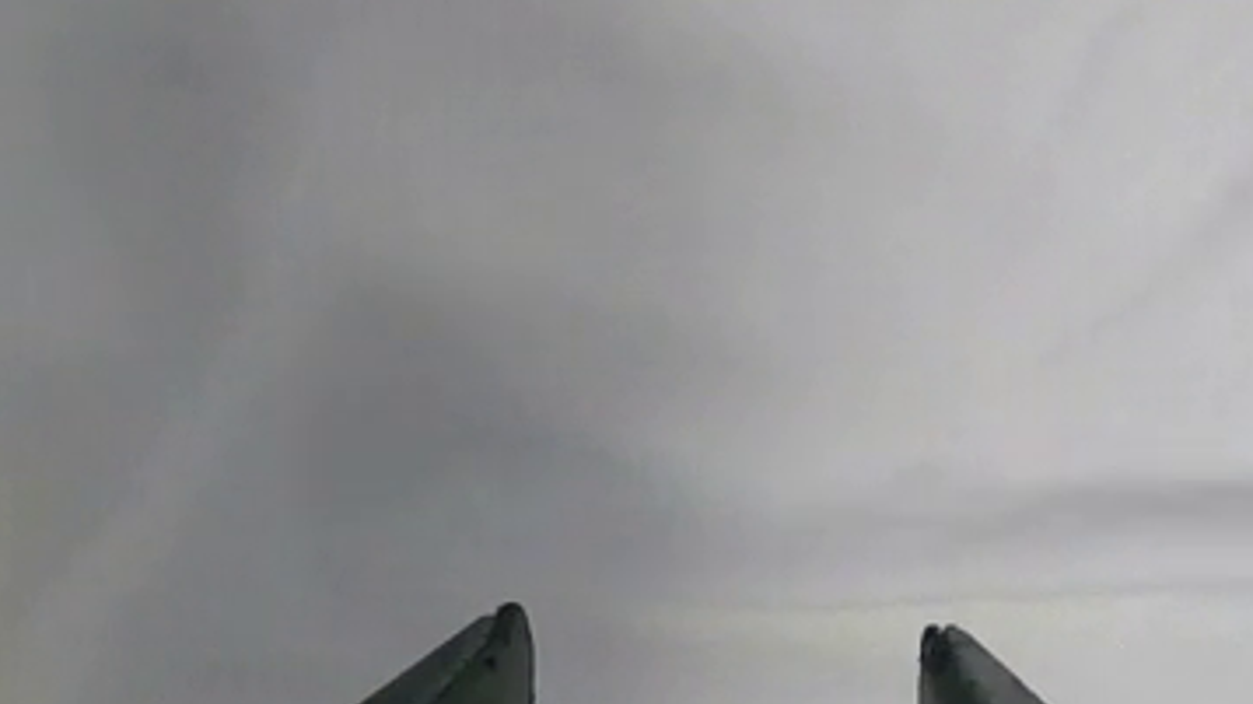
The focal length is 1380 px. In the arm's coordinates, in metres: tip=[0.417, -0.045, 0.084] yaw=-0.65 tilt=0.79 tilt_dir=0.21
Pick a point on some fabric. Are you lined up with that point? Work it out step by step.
Fabric: at (215, 278)
Going straight down, the gripper lands at: (476, 478)
Offset right in the picture ≈ -0.035 m
Offset up in the picture ≈ 0.033 m
Picture right, in the arm's axes = (cos(yaw), sin(yaw)) = (cos(-0.65), sin(-0.65)) = (0.796, -0.605)
Picture up, in the arm's axes = (-sin(yaw), cos(yaw)) = (0.605, 0.796)
Move = offset right × picture right + offset up × picture up = -0.035 × (0.796, -0.605) + 0.033 × (0.605, 0.796) = (-0.008, 0.047) m
Target = tip + move = (0.417, -0.045) + (-0.008, 0.047) = (0.409, 0.002) m
Distance to move = √((-0.008)² + 0.047²) = 0.048 m
Lined up (within 0.02 m)? 0.048 ≥ 0.02, so no
